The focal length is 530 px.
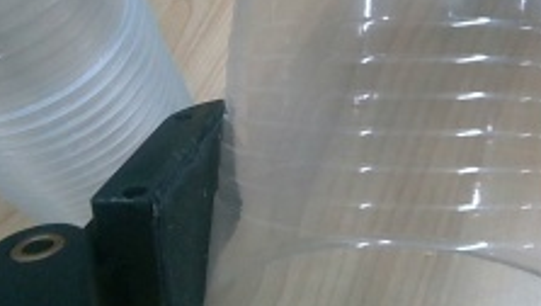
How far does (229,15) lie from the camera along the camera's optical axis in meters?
0.271

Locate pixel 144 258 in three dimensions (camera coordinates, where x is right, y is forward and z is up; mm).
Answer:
(-17, 78, -15)

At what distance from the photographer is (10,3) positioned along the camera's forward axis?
122 mm

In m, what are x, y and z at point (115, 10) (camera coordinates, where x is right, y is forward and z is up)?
(-0.041, 0.146, 0.038)

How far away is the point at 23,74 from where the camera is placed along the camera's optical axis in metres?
0.132

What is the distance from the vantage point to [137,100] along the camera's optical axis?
0.522ft

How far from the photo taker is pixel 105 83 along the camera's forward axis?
0.478ft

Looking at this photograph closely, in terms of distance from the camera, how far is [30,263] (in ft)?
0.236

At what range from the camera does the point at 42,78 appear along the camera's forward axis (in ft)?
0.442

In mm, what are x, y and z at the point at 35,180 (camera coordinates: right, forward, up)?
(-66, 163, -8)

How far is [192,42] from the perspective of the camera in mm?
265

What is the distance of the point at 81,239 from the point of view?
0.250 feet
